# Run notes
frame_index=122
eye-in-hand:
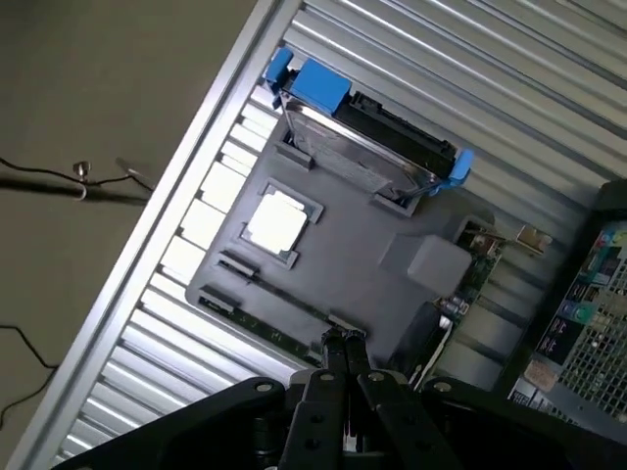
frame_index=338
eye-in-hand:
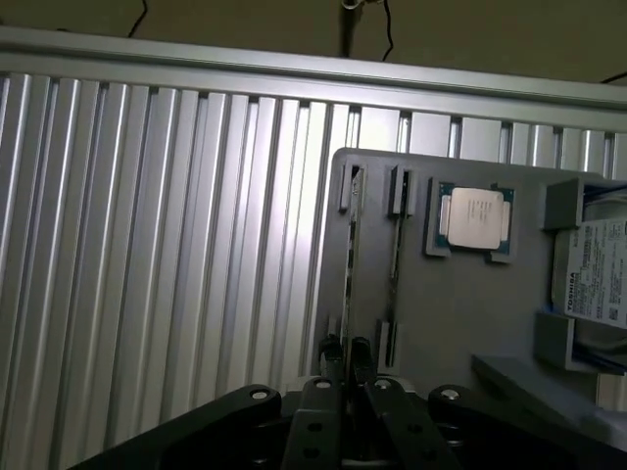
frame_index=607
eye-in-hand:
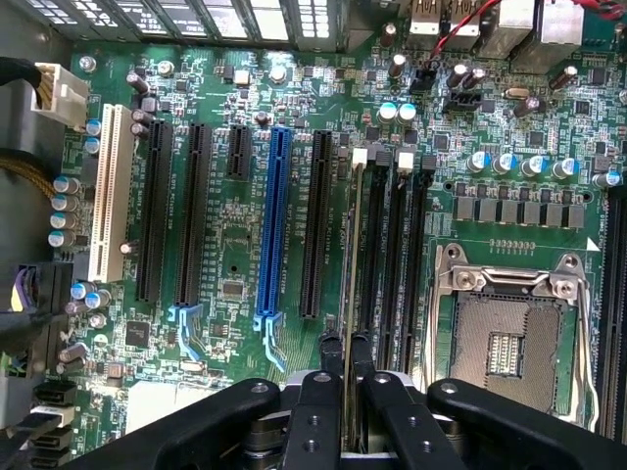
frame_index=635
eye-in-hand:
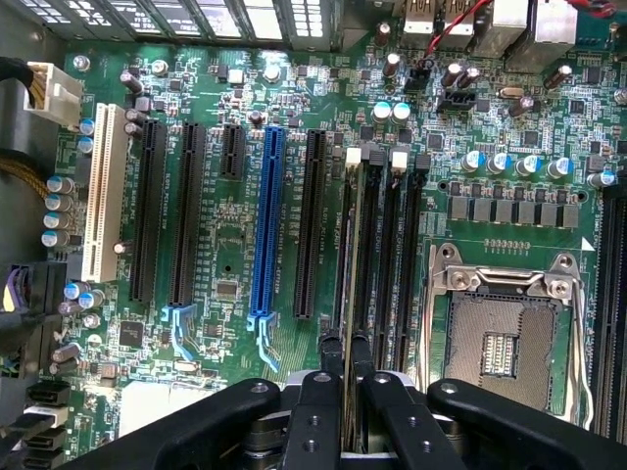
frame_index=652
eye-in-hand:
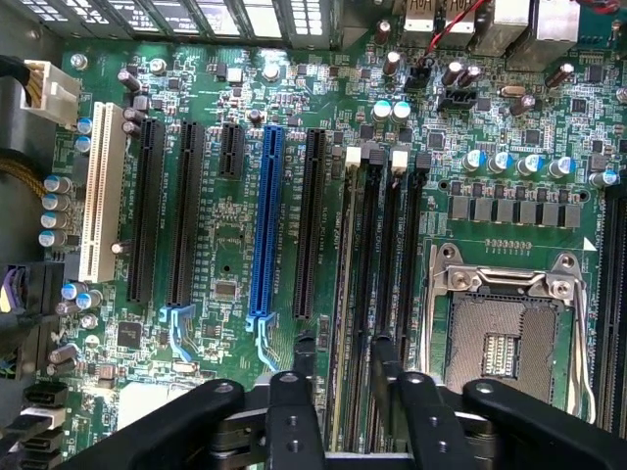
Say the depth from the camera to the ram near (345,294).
184 millimeters
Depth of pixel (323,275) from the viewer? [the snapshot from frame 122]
349 millimeters
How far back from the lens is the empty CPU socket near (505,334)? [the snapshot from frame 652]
181 millimeters
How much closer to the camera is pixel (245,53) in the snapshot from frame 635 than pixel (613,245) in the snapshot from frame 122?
119 millimeters
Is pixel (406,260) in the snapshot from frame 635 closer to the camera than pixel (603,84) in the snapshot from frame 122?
yes
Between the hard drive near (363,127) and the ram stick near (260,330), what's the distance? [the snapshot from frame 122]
202 millimeters
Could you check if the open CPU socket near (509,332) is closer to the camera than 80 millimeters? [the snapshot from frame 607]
no
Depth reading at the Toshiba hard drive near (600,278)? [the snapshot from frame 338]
227 millimeters
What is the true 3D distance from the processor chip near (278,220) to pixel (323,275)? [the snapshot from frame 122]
64 millimeters
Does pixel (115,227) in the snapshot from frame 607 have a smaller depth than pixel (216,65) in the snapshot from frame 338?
yes
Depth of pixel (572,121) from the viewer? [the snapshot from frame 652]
183 millimeters
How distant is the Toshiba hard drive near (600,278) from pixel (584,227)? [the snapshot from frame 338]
37 millimeters
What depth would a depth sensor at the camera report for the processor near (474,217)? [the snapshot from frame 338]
272 millimeters
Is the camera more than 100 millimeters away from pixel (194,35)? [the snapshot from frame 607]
yes
